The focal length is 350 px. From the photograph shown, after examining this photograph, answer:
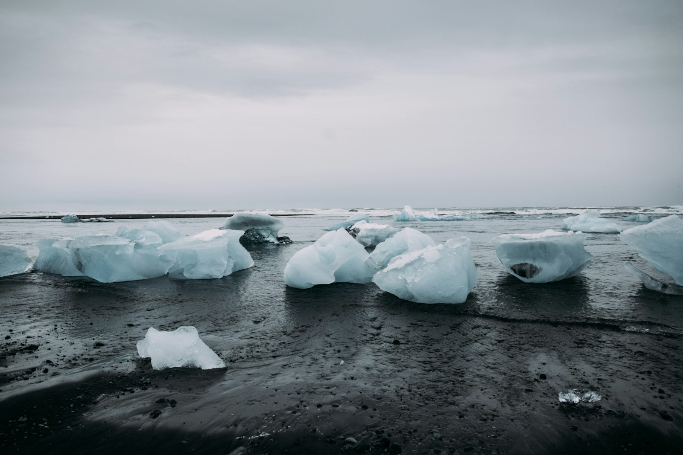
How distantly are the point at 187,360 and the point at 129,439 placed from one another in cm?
67

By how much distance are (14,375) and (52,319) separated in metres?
1.33

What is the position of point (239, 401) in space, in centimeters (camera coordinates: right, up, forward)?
(-53, -90, 179)

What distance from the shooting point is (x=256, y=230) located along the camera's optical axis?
9969mm

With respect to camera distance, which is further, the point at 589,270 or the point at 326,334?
the point at 589,270

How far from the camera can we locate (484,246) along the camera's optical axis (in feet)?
28.0

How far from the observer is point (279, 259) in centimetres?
705

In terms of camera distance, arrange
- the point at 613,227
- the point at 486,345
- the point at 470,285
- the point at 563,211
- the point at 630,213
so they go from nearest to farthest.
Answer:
the point at 486,345
the point at 470,285
the point at 613,227
the point at 630,213
the point at 563,211

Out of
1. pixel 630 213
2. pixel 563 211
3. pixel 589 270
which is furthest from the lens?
pixel 563 211

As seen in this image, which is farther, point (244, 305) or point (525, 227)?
point (525, 227)

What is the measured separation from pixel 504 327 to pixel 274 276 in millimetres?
3394

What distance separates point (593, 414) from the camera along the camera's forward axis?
5.44 feet

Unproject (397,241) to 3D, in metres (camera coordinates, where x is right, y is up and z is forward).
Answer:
(0.82, -0.20, 5.04)

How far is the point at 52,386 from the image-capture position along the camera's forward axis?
1926 millimetres

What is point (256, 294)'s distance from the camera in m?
4.20

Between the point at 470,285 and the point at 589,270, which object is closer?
the point at 470,285

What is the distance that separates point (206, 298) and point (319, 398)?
264 cm

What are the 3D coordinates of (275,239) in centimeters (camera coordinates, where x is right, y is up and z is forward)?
(-189, -36, 998)

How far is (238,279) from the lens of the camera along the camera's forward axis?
5.17 meters

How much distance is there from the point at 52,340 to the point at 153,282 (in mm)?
2282

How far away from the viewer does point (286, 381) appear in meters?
1.99

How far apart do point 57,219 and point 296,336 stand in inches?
1339

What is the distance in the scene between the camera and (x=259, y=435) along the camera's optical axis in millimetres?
1538
